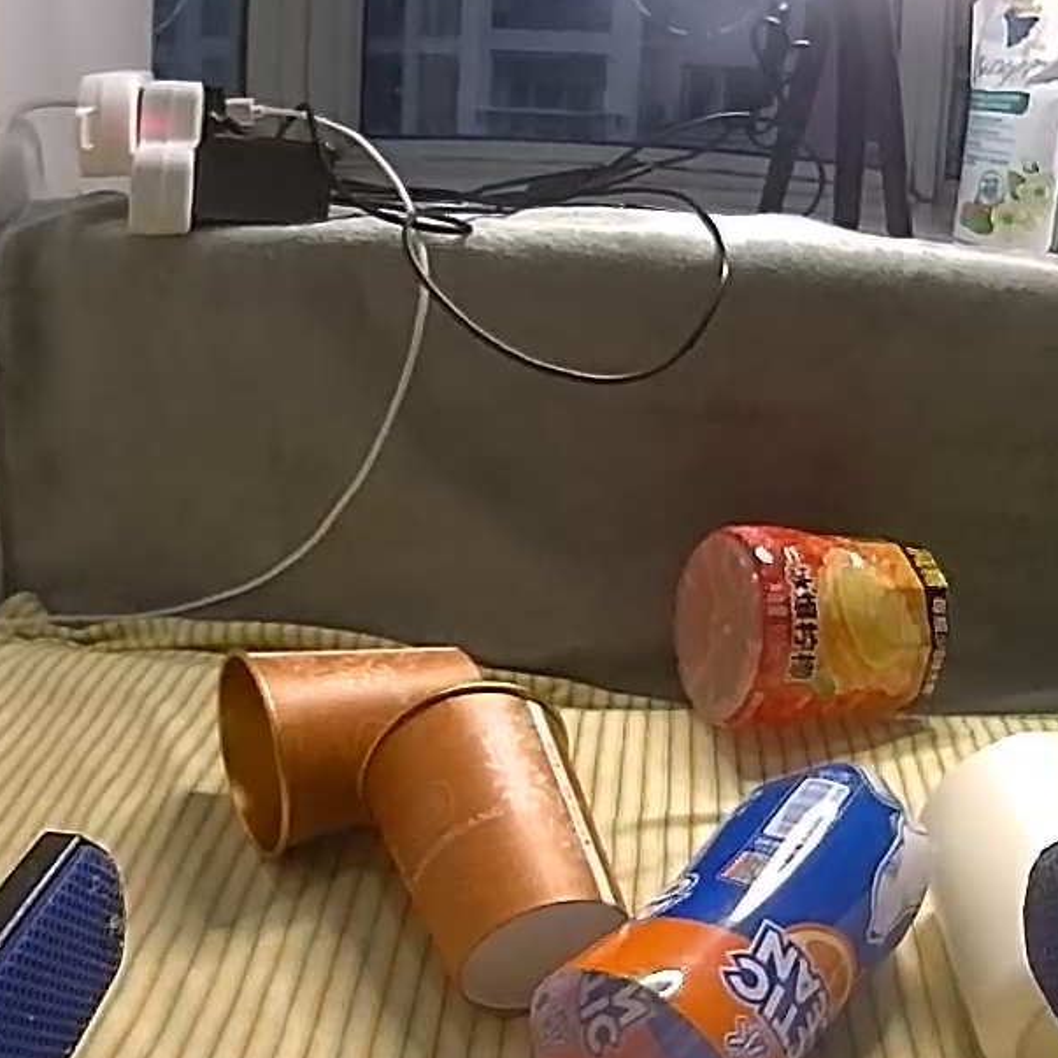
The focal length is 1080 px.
Suppose a depth sensor's output is colored so far things are bright and near things are dark. Which of the power strip or the blue-orange cup at (736,967) shows up darker?
Answer: The blue-orange cup
In a depth image where larger numbers mean farther from the camera, which would have the smaller value, the power strip or the blue-orange cup at (736,967)?
Answer: The blue-orange cup
If you crop this photo from the bottom edge upward, is the blue-orange cup at (736,967) the last of the two to be cut away, compared with the red-orange cup at (809,627)?
Answer: No
In OpenGL-style texture coordinates with v = 0 at the bottom of the image, which has the greater v, the power strip or the red-orange cup at (809,627)?
Answer: The power strip
Viewed from the camera, which direction does the power strip move if it trades places with the blue-orange cup at (736,967): right or left?
Answer: Right
If the camera pans steadily, which direction, right or left, keeps the grey cushion at (769,432) in view the longest?
Answer: Right
